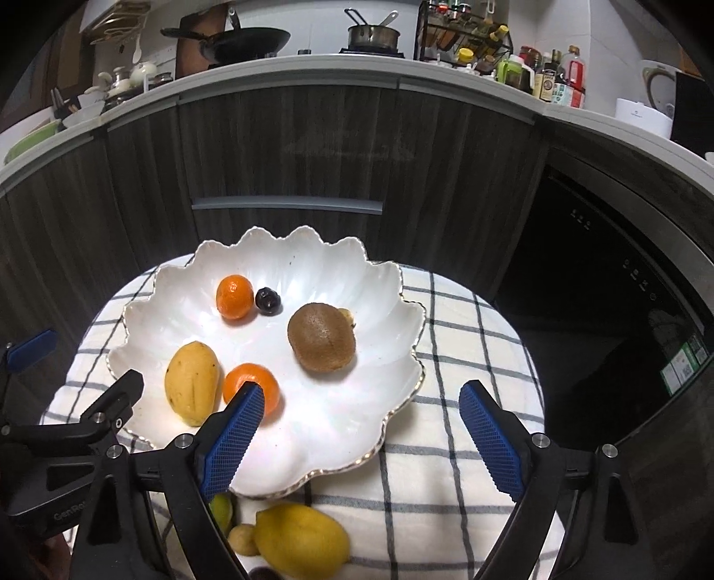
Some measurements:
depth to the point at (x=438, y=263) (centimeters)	81
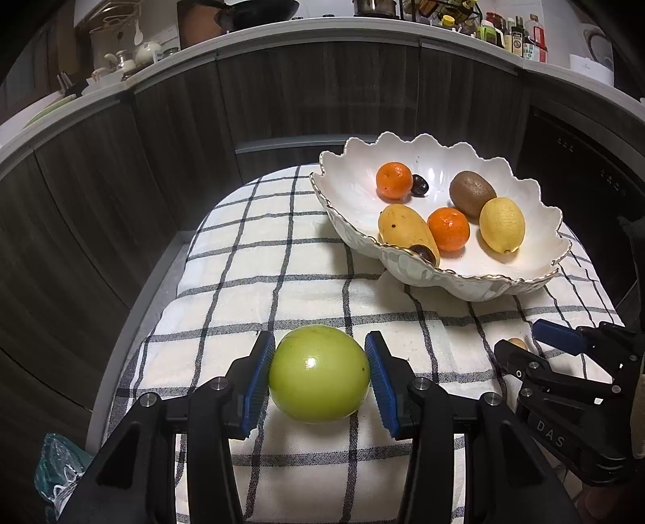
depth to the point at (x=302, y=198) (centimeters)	33
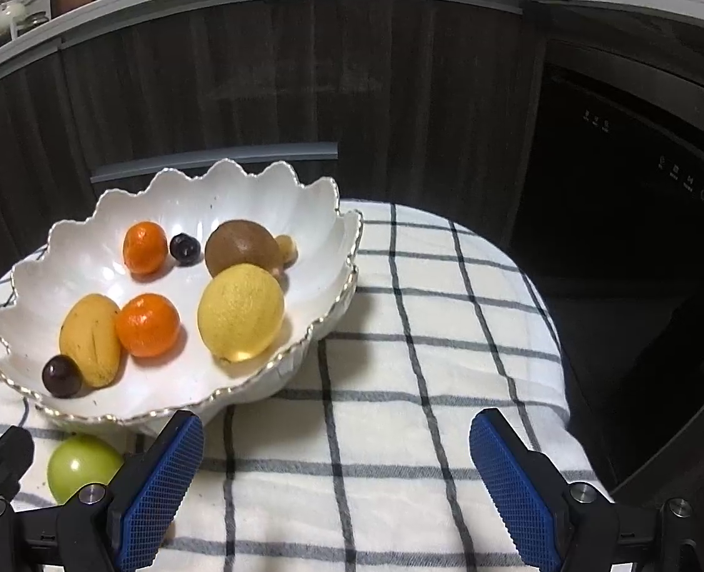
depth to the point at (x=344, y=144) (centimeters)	75
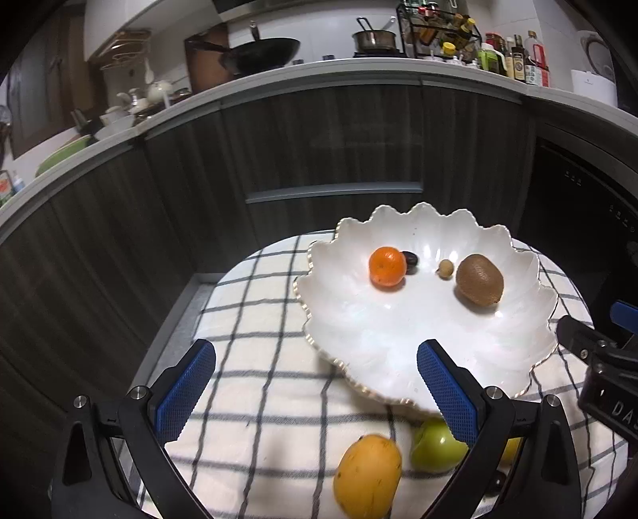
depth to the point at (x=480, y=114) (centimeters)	49
